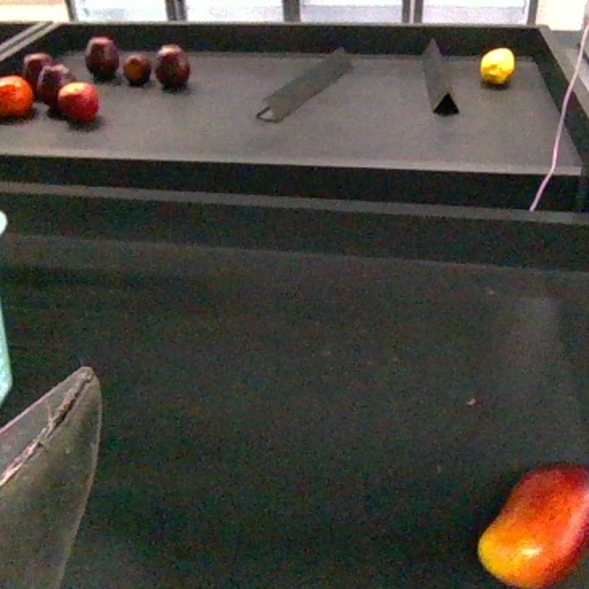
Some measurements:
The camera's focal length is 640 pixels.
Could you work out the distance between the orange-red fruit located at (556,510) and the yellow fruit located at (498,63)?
about 104.2 cm
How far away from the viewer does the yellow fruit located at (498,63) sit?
about 130.3 cm
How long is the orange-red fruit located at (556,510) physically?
about 10.7 cm
